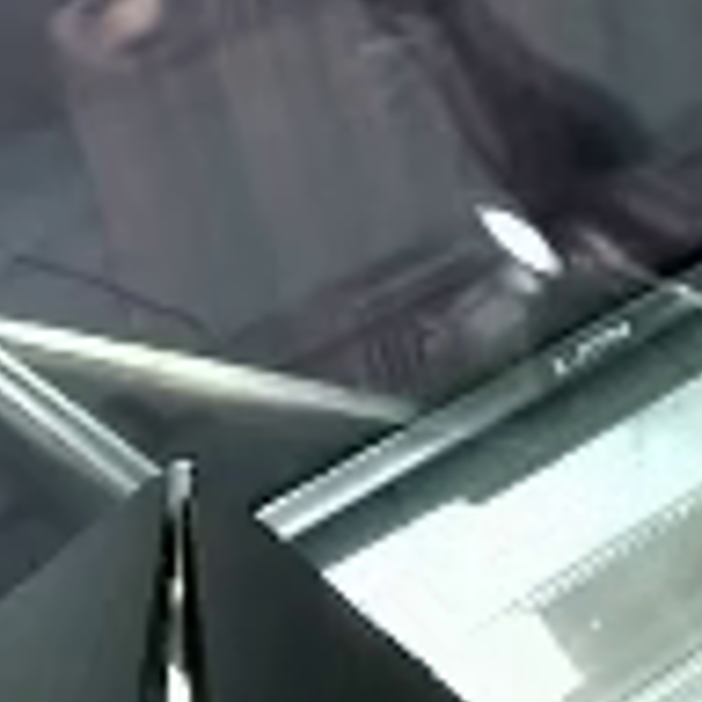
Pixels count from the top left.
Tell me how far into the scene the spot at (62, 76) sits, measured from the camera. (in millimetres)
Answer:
Roughly 420 millimetres from the viewpoint.
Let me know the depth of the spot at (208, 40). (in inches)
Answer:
Roughly 17.3 inches from the viewpoint.
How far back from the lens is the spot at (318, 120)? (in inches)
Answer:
Around 18.3 inches.
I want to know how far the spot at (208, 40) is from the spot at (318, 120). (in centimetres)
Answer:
Around 4.1 centimetres, point to point.
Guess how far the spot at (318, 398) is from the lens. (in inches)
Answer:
19.4 inches, roughly.
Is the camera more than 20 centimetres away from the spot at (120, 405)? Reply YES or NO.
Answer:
YES
